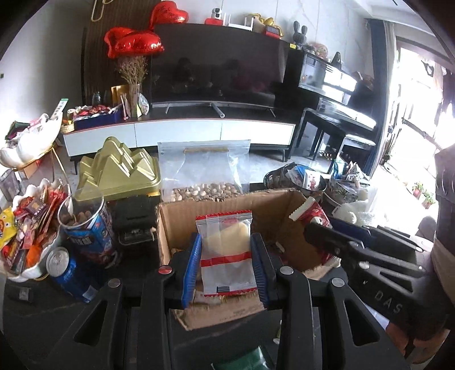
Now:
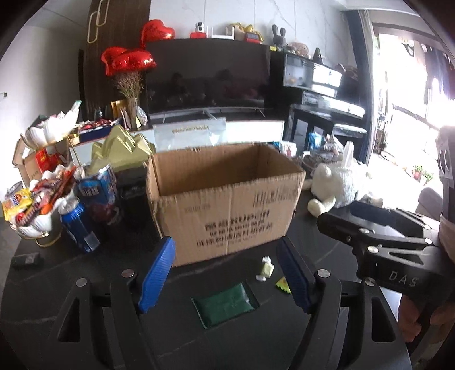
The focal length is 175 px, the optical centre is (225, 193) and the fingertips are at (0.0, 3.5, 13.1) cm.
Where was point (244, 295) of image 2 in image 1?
[261, 359]
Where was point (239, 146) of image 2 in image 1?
[271, 194]
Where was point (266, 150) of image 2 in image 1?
[299, 197]
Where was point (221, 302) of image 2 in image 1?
[239, 366]
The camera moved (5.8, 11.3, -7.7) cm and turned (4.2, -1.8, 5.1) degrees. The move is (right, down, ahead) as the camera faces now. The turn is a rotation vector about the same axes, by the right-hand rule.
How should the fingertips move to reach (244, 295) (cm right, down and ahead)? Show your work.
Same point in image 1: (261, 359)
Lens distortion: too large to triangulate
Estimated depth: about 23.4 cm
Right of the camera: about 2.8 cm
Down from the camera: about 15.6 cm
Offset = (right, down, depth) - fingertips = (2.8, 15.6, 23.4) - (0.0, 3.5, 13.1) = (2.8, 12.1, 10.3) cm
Between the fingers? no
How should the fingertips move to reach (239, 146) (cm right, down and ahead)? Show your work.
Same point in image 1: (271, 194)
Lens distortion: small
Corrected for the turn = (271, 194) rotated by (-4.2, 1.8, -5.1) degrees = (278, 203)
Parallax in y = 203 - 146 = 57 px
Pixels from centre = 203 - 193 = 10 px
Depth = (focal length * move down - pixels from centre * move ahead) / parallax = (175 * 11.3 - 10 * (-7.7)) / 57 = (1977.5 - (-77)) / 57 = 2054.5 / 57 = 36.0 cm
Right of the camera: about 3.0 cm
Down from the camera: about -10.1 cm
Offset = (right, down, depth) - fingertips = (3.0, -10.1, 36.0) - (0.0, 3.5, 13.1) = (3.0, -13.6, 22.9) cm
Between the fingers? no
